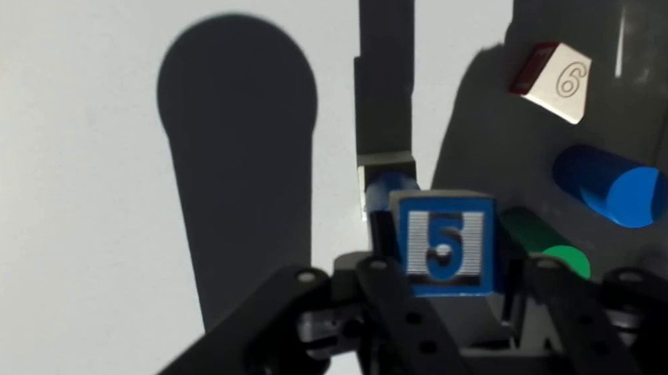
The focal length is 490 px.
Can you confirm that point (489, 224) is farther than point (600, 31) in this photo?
No

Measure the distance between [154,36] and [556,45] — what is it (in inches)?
8.05

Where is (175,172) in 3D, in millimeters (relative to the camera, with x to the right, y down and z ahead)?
(-91, -8, 281)

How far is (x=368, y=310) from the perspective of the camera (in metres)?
0.111

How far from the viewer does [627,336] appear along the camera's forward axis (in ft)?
0.378

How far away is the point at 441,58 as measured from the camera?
26.1cm

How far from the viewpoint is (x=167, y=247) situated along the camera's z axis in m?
0.293

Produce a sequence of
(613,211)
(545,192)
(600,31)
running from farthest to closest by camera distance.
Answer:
(545,192), (600,31), (613,211)

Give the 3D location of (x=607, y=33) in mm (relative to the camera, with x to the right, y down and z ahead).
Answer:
(145, -82, 256)

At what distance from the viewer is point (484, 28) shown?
257 millimetres

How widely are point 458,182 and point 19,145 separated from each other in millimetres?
250

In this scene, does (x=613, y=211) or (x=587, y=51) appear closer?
(x=613, y=211)

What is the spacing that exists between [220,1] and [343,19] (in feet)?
0.213

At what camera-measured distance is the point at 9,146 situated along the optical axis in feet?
0.917

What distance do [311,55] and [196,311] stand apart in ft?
0.559

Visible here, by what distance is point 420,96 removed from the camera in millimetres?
267

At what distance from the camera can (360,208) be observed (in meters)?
0.284
